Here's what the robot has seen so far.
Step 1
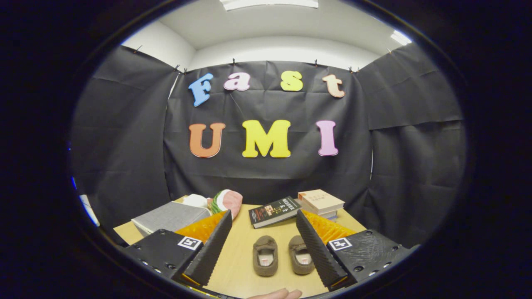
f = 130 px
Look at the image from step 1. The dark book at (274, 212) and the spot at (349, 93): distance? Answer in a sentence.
distance from the dark book at (274, 212) to the spot at (349, 93) is roughly 1211 millimeters

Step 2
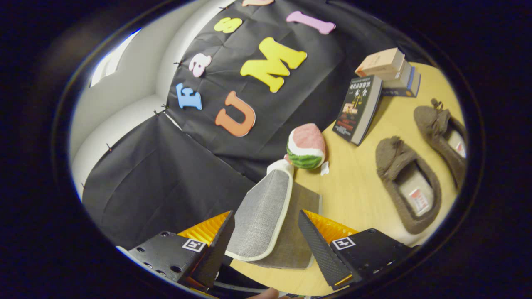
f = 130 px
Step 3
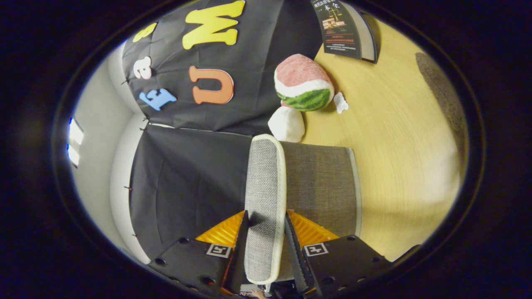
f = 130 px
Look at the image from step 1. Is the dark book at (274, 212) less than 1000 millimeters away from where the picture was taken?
Yes.

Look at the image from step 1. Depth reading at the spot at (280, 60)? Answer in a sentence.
The camera sees the spot at (280, 60) at a depth of 1000 millimeters.

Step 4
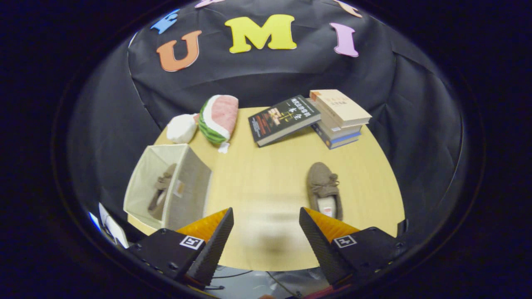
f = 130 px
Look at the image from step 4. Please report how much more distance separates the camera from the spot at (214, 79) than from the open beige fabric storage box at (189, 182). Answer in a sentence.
Along the optical axis, the spot at (214, 79) is offset behind the open beige fabric storage box at (189, 182) by 338 millimeters.

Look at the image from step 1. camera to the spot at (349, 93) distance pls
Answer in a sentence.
From where the picture was taken, the spot at (349, 93) is about 940 millimeters away.

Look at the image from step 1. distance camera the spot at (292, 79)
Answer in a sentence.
Looking through the camera, the spot at (292, 79) is about 995 millimeters away.

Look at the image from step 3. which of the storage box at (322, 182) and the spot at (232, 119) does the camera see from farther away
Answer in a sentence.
Between the spot at (232, 119) and the storage box at (322, 182), the one that lies farther from the camera is the spot at (232, 119).

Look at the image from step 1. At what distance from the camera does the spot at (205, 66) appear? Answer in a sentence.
The estimated depth of the spot at (205, 66) from the camera is 1016 millimeters.

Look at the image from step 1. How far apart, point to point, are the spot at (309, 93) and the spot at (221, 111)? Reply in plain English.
Straight-line distance, the spot at (309, 93) to the spot at (221, 111): 753 millimeters.

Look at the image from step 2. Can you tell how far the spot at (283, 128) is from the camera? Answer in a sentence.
The estimated depth of the spot at (283, 128) from the camera is 867 millimeters.

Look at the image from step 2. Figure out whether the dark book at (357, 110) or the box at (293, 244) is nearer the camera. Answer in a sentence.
In the depth comparison of the box at (293, 244) and the dark book at (357, 110), the closer one is the box.

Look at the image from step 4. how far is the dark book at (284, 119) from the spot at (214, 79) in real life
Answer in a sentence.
Between the spot at (214, 79) and the dark book at (284, 119), the distance is 541 millimeters.

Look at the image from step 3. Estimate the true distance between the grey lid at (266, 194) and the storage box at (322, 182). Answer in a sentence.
The distance from the grey lid at (266, 194) to the storage box at (322, 182) is 85 millimeters.

